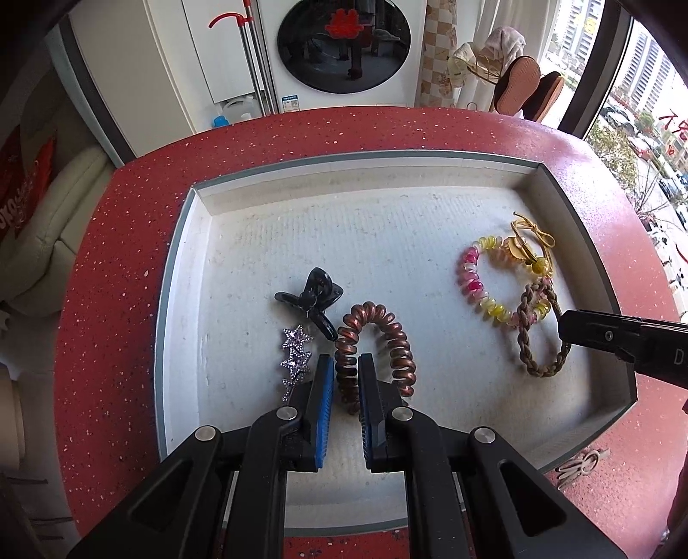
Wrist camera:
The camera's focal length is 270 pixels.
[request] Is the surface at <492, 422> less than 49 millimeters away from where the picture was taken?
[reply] no
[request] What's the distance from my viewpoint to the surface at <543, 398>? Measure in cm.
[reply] 12.2
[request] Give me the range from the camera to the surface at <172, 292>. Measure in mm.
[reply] 131
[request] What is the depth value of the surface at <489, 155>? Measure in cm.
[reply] 16.2
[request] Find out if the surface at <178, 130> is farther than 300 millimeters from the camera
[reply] yes
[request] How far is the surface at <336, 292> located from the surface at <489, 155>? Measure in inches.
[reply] 6.2
